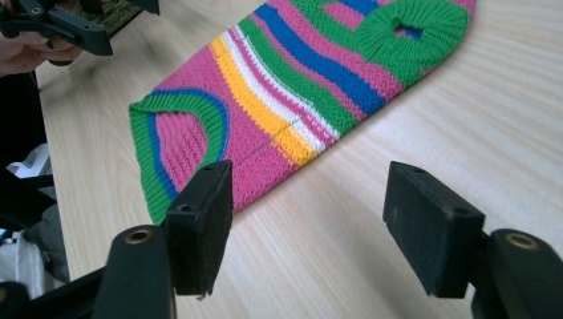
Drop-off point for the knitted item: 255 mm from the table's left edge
Operator: From where the camera stands, is the spot at pixel (156,83) or the sweater at pixel (299,73) closer?
Robot: The sweater at pixel (299,73).
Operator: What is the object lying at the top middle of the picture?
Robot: It is a knitted item with colourful stripes, which looks like a small sweater.
Operator: Compute the depth of the spot at pixel (120,17) in camera coordinates. A rough figure will do. Write numbers in words.
Robot: Three hundred sixty-one millimetres.
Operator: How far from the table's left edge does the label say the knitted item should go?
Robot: 255 mm
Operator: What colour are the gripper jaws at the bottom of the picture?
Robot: Black
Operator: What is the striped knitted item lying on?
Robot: A light wooden table
